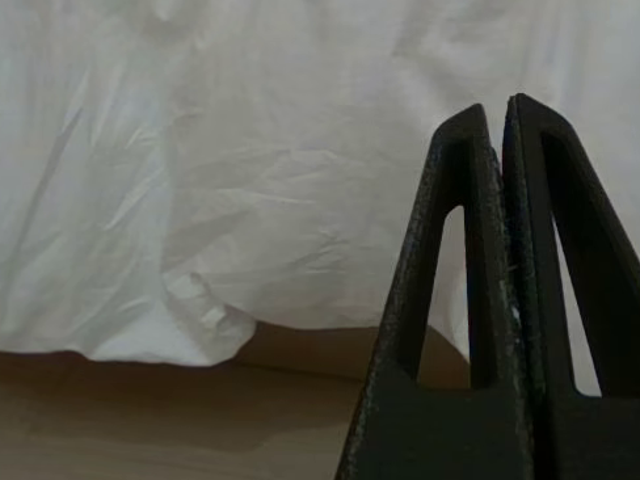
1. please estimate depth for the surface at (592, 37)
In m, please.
about 0.467m
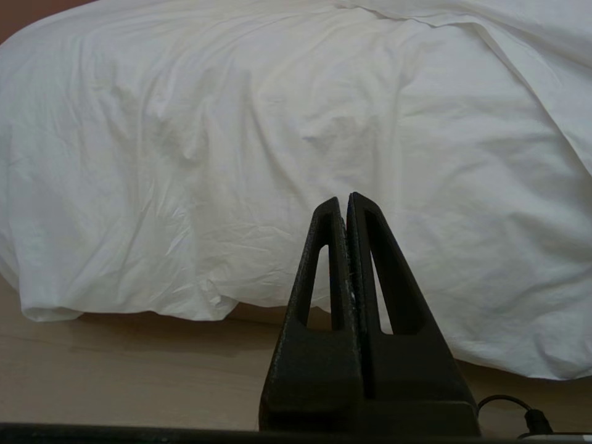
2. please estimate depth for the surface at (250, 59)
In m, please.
about 0.534m
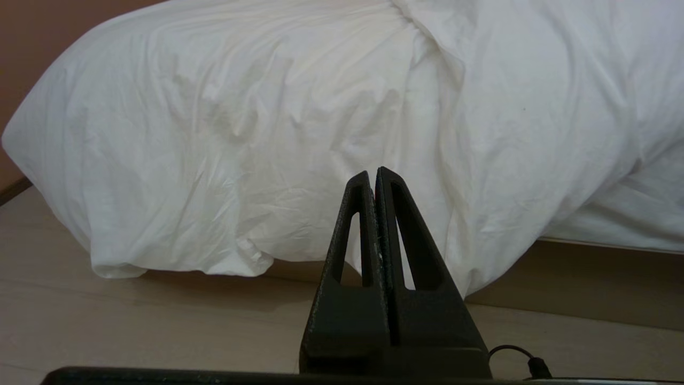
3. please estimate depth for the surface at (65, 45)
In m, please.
about 1.441m
